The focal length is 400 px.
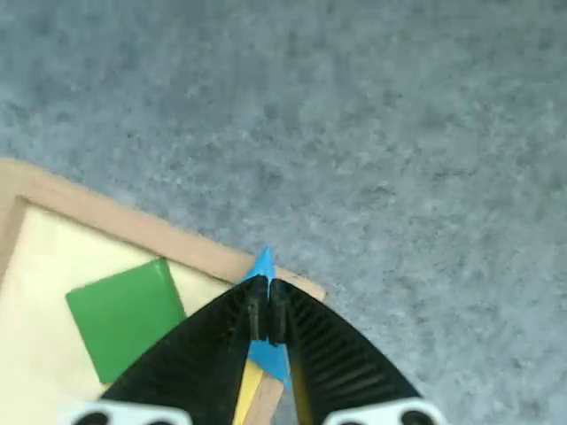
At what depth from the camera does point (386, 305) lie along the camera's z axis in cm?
15.2

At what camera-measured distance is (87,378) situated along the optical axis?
0.498ft

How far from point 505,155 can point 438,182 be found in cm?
2.6

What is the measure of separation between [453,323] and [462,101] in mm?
83

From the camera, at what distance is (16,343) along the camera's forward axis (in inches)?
5.90

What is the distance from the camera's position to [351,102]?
14.3 centimetres

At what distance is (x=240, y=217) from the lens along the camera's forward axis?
147 mm

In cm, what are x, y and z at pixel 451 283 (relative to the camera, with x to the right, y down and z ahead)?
(5.9, 2.7, 15.1)

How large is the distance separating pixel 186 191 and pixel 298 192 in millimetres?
41

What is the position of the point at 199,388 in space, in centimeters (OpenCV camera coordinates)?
(-1.9, 3.5, 8.1)

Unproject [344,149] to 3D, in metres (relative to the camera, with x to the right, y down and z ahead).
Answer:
(0.018, -0.023, 0.145)

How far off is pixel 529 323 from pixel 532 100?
0.273ft

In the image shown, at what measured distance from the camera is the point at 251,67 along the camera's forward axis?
0.141 metres

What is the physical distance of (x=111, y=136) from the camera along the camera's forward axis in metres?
0.143

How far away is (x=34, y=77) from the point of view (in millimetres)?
140

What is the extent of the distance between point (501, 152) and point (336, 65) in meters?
0.068

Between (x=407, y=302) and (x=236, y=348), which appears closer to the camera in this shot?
(x=236, y=348)

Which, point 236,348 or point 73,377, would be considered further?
point 73,377

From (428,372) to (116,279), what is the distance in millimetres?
121

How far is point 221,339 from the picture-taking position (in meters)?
0.095
